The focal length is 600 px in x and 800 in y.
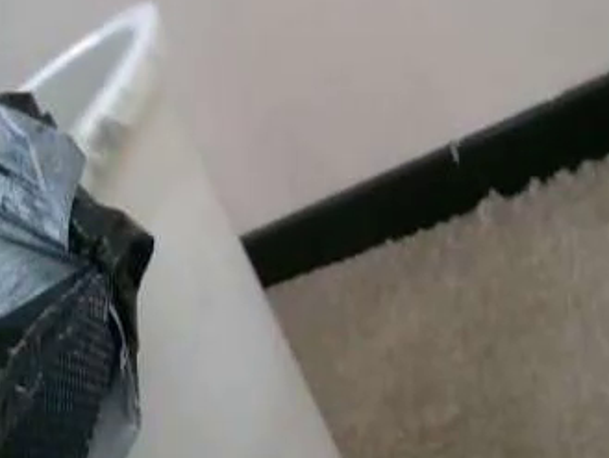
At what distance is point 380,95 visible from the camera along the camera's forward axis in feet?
1.681

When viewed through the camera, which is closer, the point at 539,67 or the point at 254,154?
the point at 539,67

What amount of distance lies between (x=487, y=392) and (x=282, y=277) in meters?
0.268

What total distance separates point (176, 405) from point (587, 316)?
0.310 m

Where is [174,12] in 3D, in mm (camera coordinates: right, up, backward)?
(-111, 139, -523)

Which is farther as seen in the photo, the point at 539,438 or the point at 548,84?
the point at 548,84

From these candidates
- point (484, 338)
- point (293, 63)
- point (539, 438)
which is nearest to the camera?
point (539, 438)

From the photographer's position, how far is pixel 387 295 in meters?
0.525

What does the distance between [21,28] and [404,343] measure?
414 millimetres

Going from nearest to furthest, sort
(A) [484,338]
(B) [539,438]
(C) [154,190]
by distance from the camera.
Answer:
(C) [154,190] → (B) [539,438] → (A) [484,338]

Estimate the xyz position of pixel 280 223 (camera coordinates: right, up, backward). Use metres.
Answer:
(-0.024, 0.004, -0.600)

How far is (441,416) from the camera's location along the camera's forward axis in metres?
0.414

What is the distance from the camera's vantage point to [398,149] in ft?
1.747

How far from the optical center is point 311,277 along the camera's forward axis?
1.981ft

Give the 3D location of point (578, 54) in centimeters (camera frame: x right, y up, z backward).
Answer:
(20.7, 9.8, -45.6)

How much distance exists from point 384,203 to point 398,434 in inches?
7.21

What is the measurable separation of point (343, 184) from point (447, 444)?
0.739 feet

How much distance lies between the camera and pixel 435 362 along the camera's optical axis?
0.445 metres

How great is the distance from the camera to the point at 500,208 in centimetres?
51.0

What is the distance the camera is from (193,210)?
0.216 metres

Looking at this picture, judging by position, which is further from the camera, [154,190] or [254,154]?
[254,154]

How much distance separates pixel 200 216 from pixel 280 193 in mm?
365

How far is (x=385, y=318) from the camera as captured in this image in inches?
19.95
